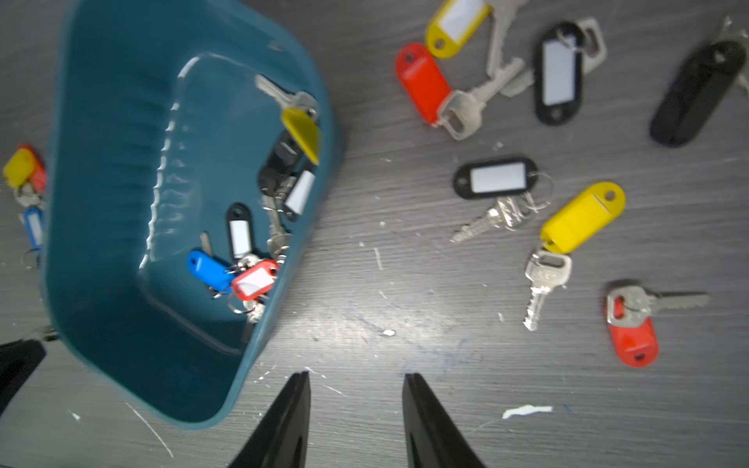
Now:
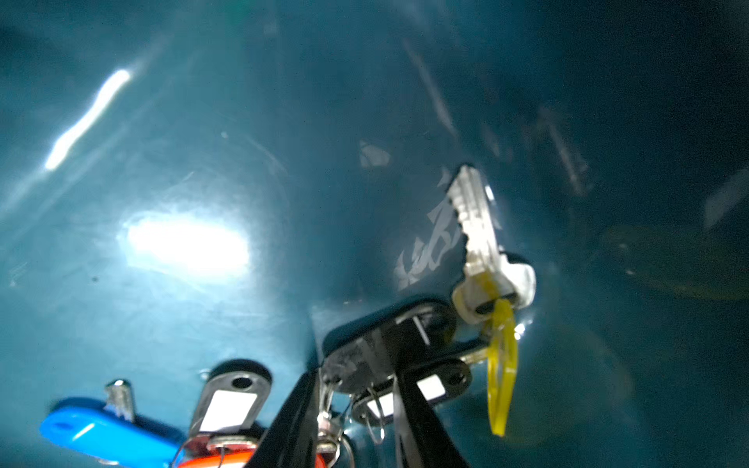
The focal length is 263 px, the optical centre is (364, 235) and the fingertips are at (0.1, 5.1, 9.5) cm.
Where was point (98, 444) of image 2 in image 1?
[207, 275]
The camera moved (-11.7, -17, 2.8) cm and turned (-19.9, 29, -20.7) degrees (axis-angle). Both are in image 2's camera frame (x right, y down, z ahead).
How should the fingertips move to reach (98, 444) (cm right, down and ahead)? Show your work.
Same point in image 1: (207, 275)
Lens distortion: small
Without the rotation = (207, 275) rotated by (19.9, -29, 20.7) degrees = (-99, 31)
Disparity in y = 31 - 444 = -413 px
Pixels from centre = 31 - 235 = -204 px
Depth = (focal length × move down - pixels from centre × move ahead) / disparity = (263 × (-17) - (-204) × 2.8) / (-413) = (-4471 - (-571.2)) / (-413) = -3899.8 / (-413) = 9.4 cm
Right of the camera ≈ -9.6 cm
Down from the camera ≈ 7.0 cm
From the fingertips = (right, down, depth) - fingertips = (-9.6, 7.0, 9.4) - (0.1, 5.1, 9.5) = (-9.7, 1.9, -0.1) cm
Between the fingers? no
